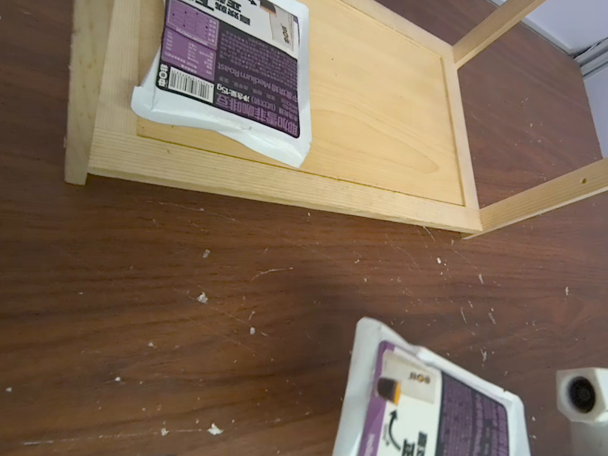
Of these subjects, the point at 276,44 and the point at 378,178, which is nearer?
the point at 276,44

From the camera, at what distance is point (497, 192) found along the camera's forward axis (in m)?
0.40

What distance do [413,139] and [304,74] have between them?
11.1 cm

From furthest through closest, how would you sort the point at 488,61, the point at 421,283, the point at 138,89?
the point at 488,61 > the point at 421,283 > the point at 138,89

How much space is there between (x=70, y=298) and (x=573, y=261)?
51.4cm

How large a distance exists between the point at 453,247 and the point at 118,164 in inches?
10.49

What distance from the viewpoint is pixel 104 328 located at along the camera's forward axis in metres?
0.20

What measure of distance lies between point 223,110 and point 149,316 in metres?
0.11

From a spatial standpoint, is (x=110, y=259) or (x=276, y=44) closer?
(x=110, y=259)

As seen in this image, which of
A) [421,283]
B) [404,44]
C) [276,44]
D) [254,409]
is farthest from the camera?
[404,44]

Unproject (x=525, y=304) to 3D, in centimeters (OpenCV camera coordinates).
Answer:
(23.1, 7.5, 37.8)

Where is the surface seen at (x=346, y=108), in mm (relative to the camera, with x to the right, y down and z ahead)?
(33, -82, 290)

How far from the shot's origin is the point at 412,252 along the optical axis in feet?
1.04

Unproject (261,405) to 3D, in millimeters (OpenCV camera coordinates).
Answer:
(-22, 95, 229)

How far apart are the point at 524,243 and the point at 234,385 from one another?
1.109 ft

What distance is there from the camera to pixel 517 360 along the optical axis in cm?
35.0

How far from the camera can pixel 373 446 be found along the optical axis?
17.0 cm

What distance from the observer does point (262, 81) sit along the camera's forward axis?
9.40 inches

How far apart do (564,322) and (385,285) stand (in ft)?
0.88

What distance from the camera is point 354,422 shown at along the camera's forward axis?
0.17 metres

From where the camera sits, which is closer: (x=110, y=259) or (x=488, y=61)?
(x=110, y=259)

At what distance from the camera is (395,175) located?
29.7cm

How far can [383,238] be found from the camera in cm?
30.5
